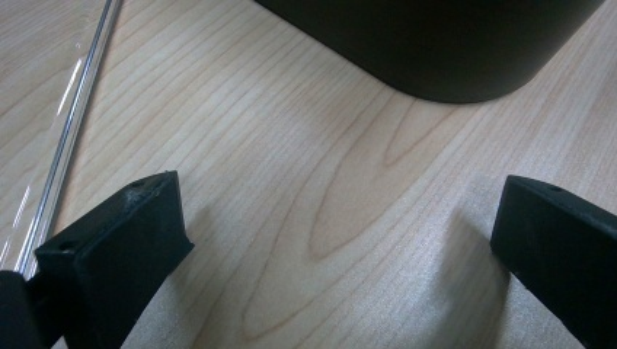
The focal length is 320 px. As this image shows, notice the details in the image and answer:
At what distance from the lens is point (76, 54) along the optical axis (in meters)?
0.127

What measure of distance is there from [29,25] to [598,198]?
226 millimetres

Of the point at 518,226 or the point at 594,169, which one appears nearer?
the point at 518,226

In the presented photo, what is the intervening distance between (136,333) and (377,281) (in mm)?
68

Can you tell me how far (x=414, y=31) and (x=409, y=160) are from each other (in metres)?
0.040

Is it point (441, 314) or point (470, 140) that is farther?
point (470, 140)

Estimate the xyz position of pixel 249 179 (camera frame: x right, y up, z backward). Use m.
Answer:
(-0.019, -0.002, -0.104)

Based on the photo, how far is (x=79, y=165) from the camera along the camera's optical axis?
10.6cm

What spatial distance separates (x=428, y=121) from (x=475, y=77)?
20 mm

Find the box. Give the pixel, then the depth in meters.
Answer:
(444, 66), 0.101 meters

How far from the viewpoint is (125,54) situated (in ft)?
0.417

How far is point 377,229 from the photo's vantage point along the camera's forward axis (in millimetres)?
97

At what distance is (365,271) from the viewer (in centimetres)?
9.2

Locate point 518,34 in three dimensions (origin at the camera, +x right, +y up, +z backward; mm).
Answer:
(59, 39, -87)

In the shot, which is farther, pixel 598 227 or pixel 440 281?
pixel 440 281

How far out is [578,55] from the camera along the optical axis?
0.126m

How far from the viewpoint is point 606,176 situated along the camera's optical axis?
104 millimetres

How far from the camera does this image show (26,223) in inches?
3.82
